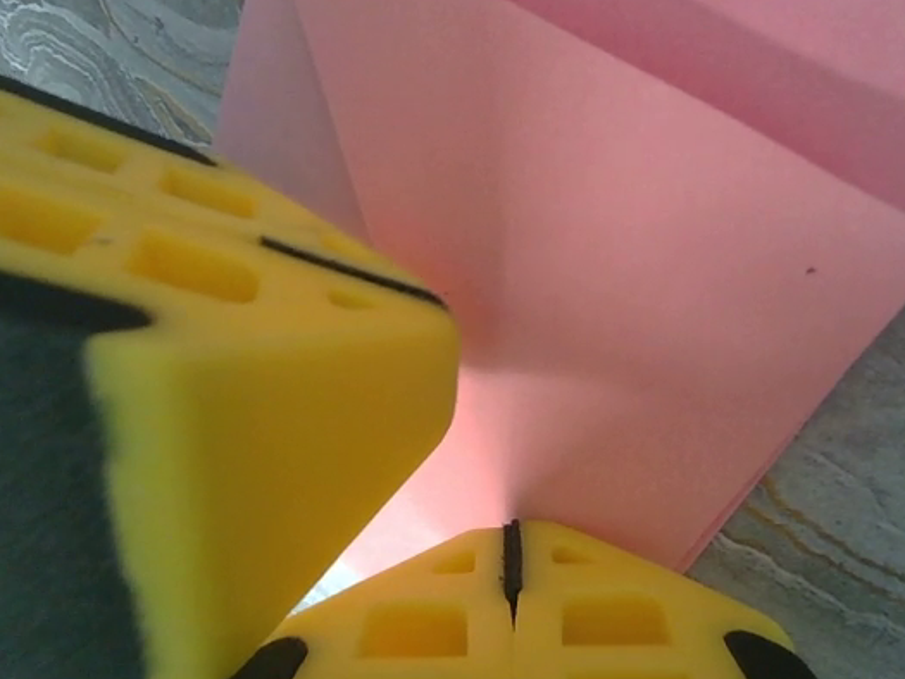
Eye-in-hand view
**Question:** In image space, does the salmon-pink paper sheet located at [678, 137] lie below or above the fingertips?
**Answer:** above

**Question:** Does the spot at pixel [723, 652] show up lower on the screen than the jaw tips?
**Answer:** yes

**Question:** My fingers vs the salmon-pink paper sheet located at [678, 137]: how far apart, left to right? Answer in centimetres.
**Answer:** 1.7 right

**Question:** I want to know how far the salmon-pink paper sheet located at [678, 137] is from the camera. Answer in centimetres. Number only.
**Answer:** 7.2

